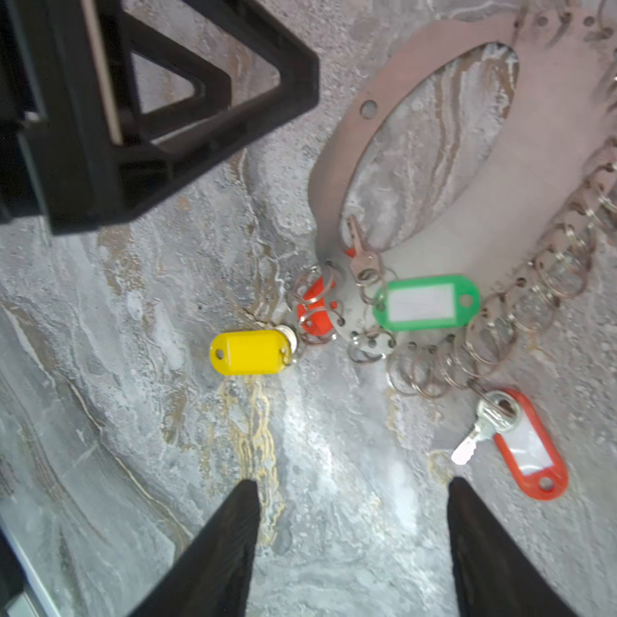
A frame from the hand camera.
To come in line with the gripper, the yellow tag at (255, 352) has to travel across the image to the right.
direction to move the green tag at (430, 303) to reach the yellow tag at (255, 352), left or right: left
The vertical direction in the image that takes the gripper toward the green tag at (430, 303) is up.
